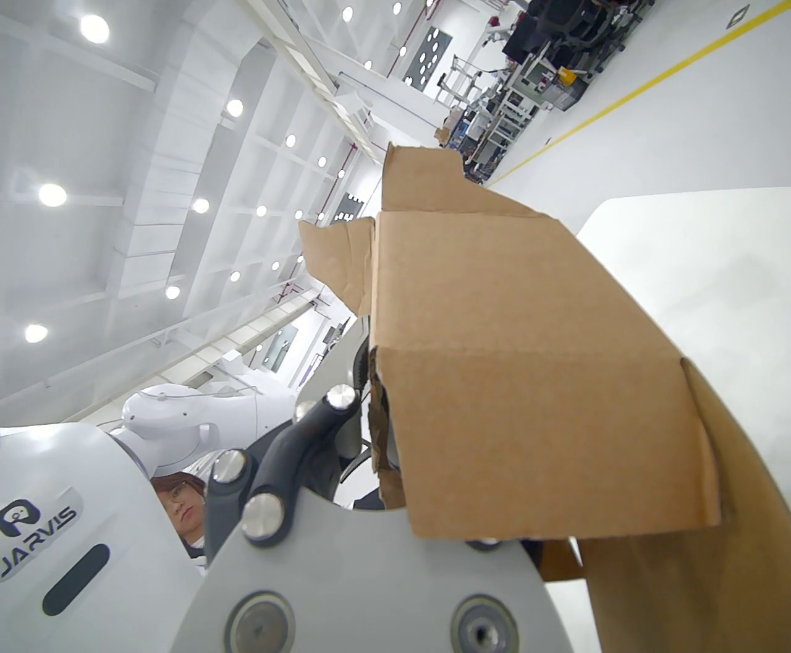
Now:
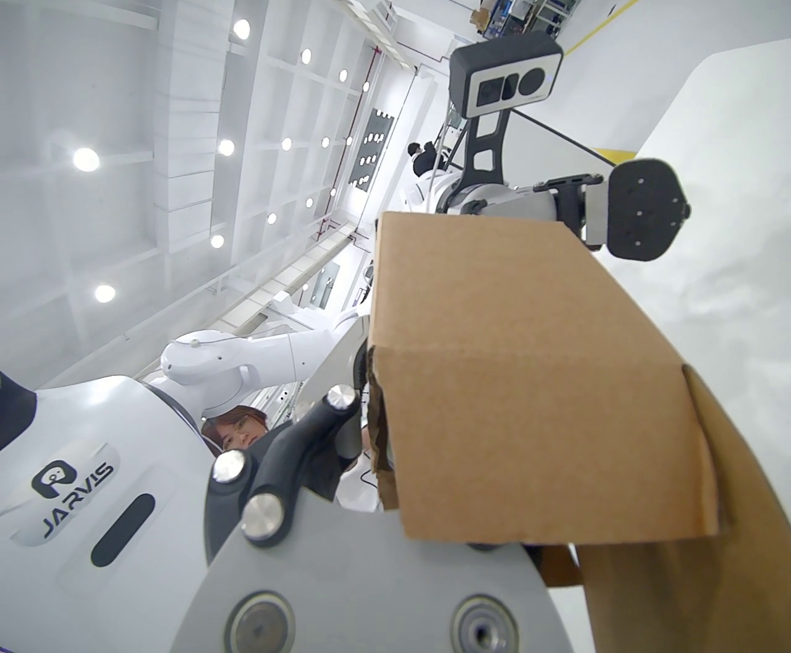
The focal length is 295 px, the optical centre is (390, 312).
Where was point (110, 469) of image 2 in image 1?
[73, 513]
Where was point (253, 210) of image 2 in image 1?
[217, 266]
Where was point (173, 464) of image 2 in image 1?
[131, 516]
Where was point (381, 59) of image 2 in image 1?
[357, 154]
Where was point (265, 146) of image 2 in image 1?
[240, 209]
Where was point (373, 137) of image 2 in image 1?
[343, 216]
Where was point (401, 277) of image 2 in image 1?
moved
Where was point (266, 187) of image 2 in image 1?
[233, 246]
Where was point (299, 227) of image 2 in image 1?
[261, 288]
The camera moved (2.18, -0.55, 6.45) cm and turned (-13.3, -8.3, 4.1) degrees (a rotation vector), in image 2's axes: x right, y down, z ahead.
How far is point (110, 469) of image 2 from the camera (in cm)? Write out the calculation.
In image 1: (73, 513)
Lens distortion: too large to triangulate
Depth by eye ≈ 26.4 cm
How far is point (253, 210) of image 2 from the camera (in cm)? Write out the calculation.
In image 1: (217, 266)
Lens distortion: small
With the camera's turn undone = (217, 266) rotated by (13.3, 8.3, -4.1) degrees = (257, 209)
Shift in x = 257 − 253 = 4 px, too small to triangulate
Depth by eye ≈ 527.3 cm
